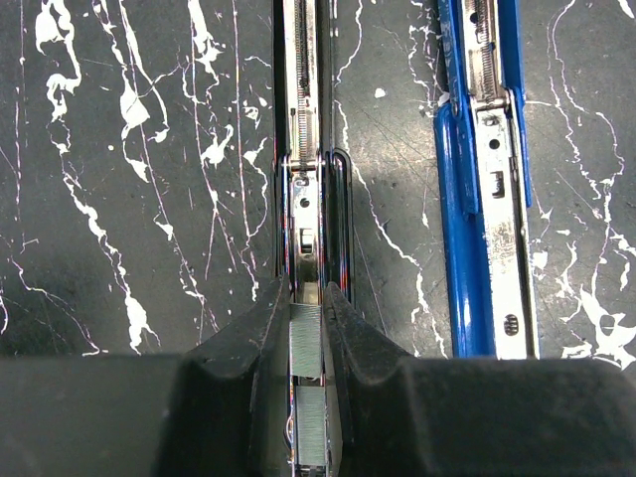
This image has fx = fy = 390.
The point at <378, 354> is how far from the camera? Around 7.8 cm.
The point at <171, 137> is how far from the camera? Around 19.3 cm.
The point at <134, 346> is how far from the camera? Around 21.1 cm.
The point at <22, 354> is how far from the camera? Around 22.3 cm.
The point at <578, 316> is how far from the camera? Around 17.4 cm.
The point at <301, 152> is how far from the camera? Around 15.7 cm.
